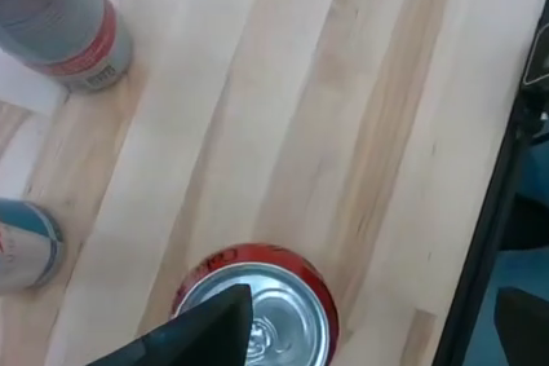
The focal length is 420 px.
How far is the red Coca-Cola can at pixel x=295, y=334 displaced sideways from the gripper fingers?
2.5 cm to the left

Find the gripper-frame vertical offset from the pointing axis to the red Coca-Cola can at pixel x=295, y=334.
3.0 cm down

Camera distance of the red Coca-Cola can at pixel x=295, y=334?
about 14.9 cm

